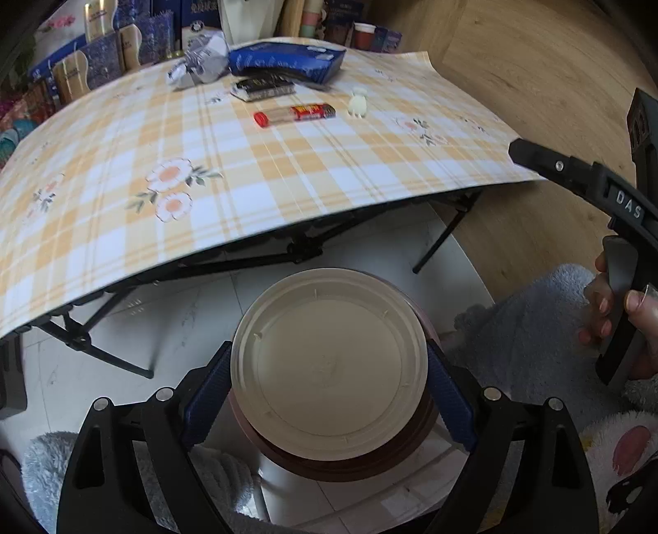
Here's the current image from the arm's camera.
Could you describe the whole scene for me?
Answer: A round brown container with a cream top sits on a pale tiled floor between the dark arms of a gripper. Behind it is a folding table with a yellow and white checked floral cloth, holding a blue packet, a red lighter-like item and some other packages. On the right, a hand holds a black device marked DAS, and there is wood-look flooring beyond the table.
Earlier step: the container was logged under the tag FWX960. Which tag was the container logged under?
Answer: FWX960
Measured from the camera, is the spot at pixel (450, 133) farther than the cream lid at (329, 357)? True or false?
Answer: true
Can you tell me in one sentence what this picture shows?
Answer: A gripper is positioned over a round container with a cream top, next to a folding table covered with a yellow plaid floral cloth.
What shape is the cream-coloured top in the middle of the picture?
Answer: It is round.
